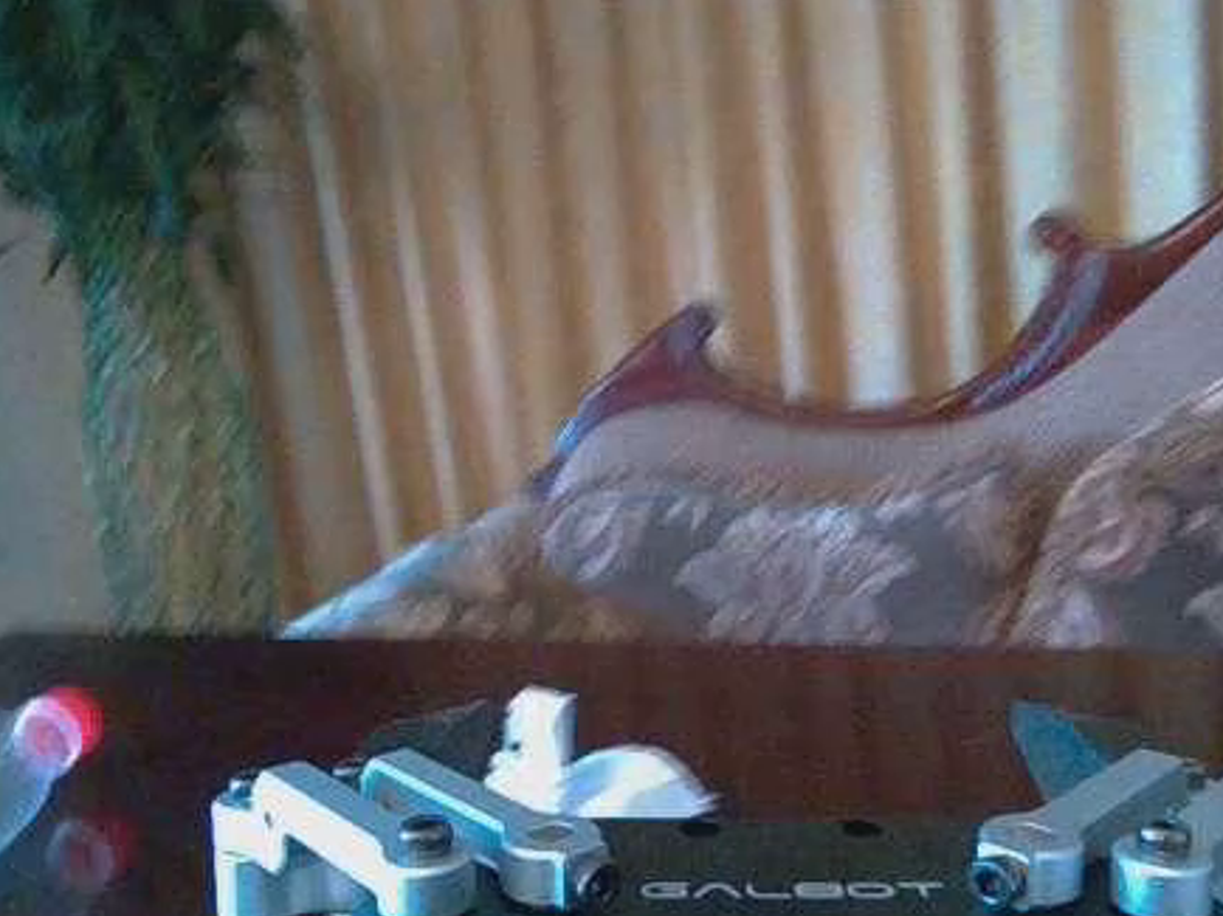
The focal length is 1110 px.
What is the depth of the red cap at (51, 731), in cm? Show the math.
True size: about 3.7 cm
Endpoints: (25, 752), (94, 699)
Size in pixels = sqrt((94 - 25)^2 + (752 - 699)^2) = 87 px
Distance from the camera = focal length * true size / size in pixels = 1110 * 3.7 / 87 = 47.2 cm
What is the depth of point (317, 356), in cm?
266.2
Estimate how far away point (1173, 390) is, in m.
1.483
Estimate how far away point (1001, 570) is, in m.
1.449
